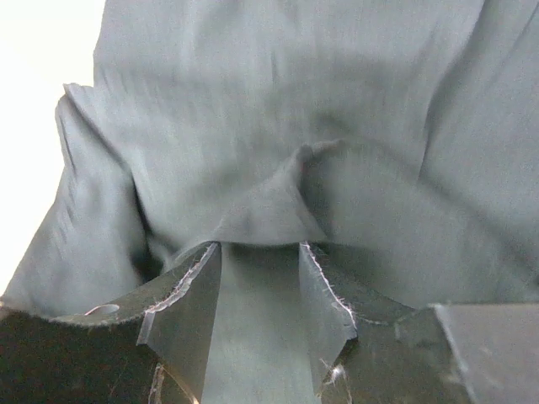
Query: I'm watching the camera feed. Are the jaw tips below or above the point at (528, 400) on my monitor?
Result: In the picture, the jaw tips are above the point at (528, 400).
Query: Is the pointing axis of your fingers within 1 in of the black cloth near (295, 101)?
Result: No.
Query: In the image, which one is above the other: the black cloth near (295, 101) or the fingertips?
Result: In the image, the black cloth near (295, 101) is above the fingertips.
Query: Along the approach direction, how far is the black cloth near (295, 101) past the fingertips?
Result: Close to 2.2 in.
